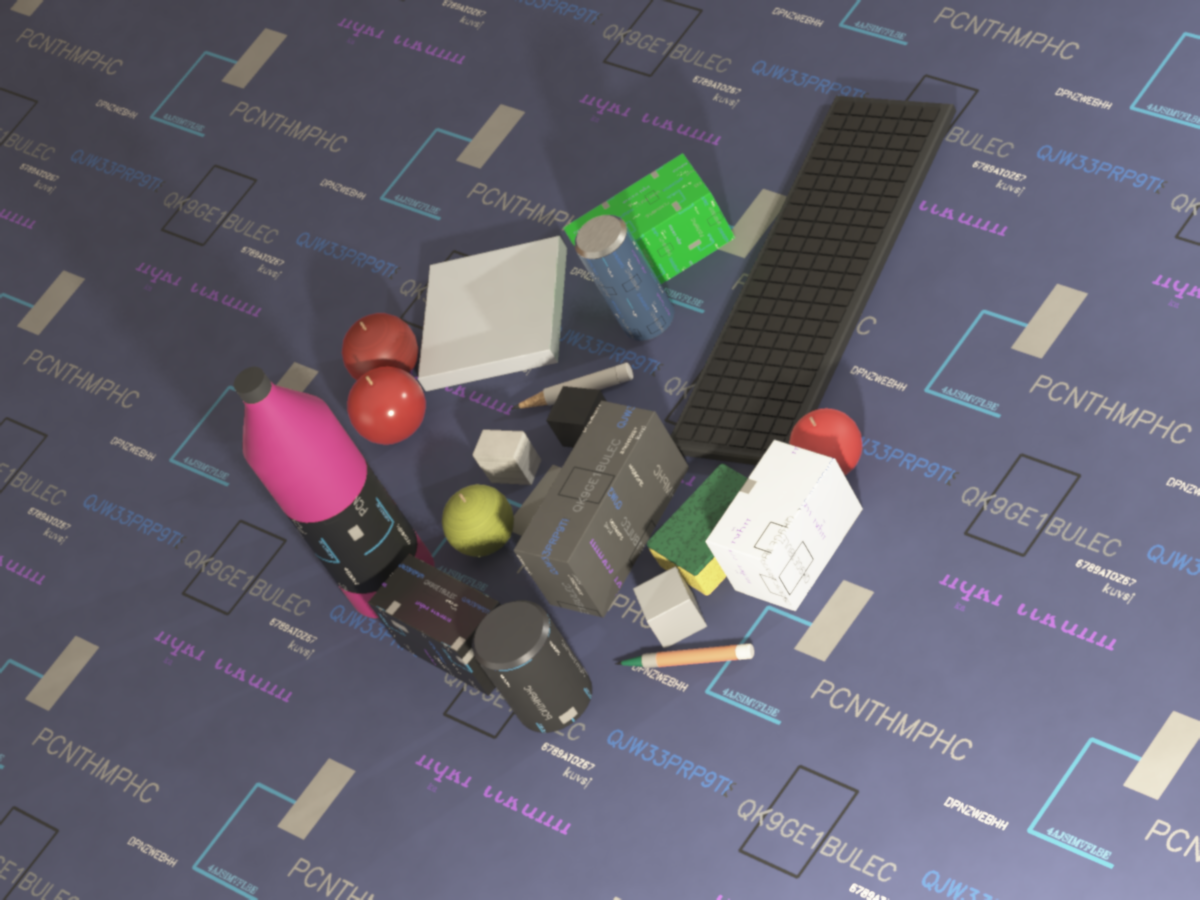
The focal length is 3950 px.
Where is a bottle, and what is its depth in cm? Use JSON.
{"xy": [325, 487], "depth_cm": 355.9}
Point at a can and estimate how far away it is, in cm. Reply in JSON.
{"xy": [624, 277], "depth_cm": 371.7}
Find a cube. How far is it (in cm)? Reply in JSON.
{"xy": [573, 413], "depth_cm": 370.9}
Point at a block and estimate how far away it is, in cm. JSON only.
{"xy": [507, 457], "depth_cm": 370.4}
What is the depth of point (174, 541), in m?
3.87
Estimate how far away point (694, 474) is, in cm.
366.1
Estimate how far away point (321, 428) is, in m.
3.54
